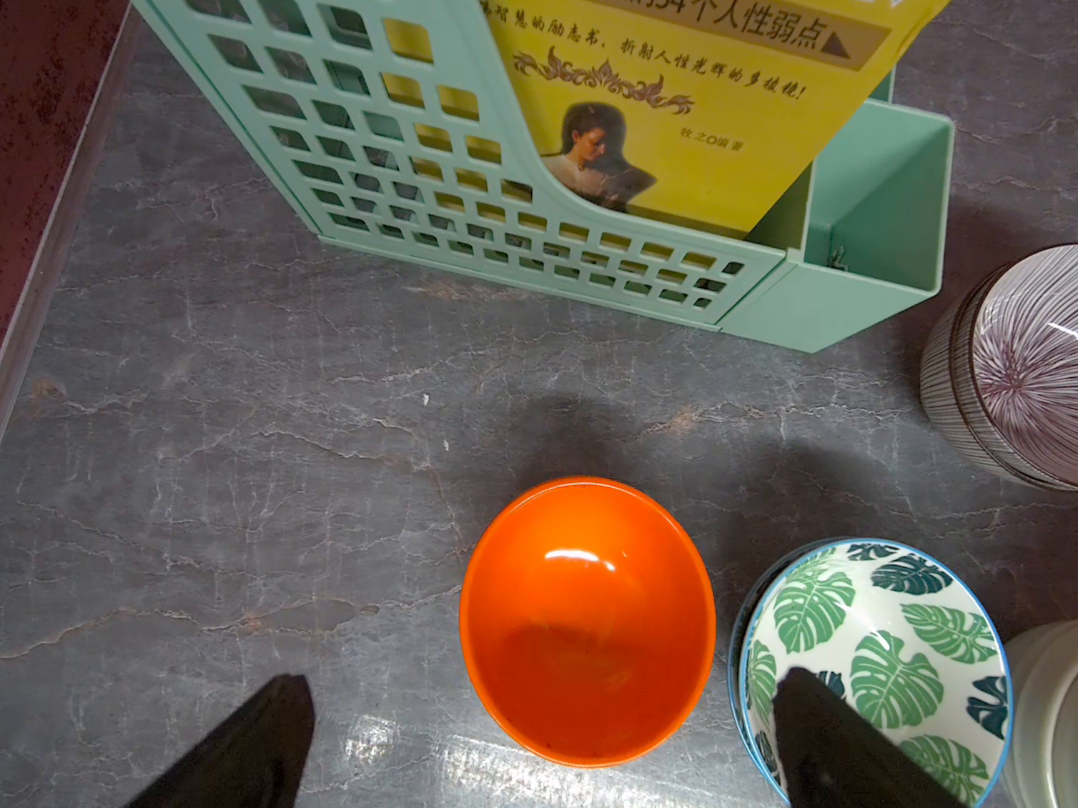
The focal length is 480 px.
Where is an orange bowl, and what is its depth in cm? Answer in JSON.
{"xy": [585, 599], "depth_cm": 25.2}
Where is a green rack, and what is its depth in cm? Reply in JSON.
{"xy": [414, 176], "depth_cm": 22.0}
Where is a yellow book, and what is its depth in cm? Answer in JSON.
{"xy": [685, 98], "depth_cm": 16.8}
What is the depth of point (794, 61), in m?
0.146
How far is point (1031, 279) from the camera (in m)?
0.250
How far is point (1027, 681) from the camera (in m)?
0.231
